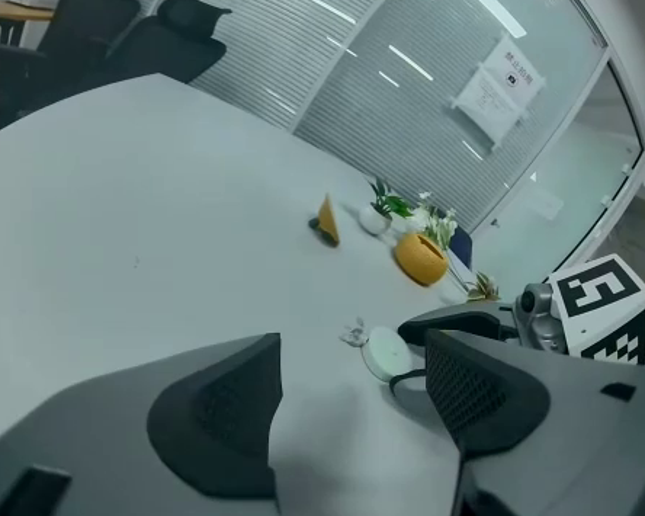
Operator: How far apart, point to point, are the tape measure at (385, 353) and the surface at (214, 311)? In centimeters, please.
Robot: ~14.1 centimeters
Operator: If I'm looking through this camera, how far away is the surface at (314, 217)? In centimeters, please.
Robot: Maybe 33.2 centimeters.
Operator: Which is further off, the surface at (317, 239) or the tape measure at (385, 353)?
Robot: That's the surface at (317, 239).
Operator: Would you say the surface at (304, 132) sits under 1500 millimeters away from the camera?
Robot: yes
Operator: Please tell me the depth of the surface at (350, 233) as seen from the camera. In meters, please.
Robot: The camera is 0.360 meters from the surface at (350, 233).
